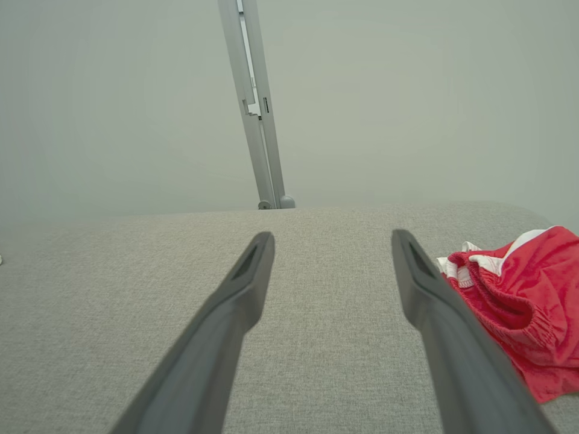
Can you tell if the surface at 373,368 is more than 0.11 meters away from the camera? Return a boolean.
True
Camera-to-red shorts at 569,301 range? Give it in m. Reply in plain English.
Close to 0.208 meters.
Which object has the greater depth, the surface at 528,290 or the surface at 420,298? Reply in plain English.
Farther: the surface at 528,290
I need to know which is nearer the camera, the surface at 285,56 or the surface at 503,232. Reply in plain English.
Closer: the surface at 503,232
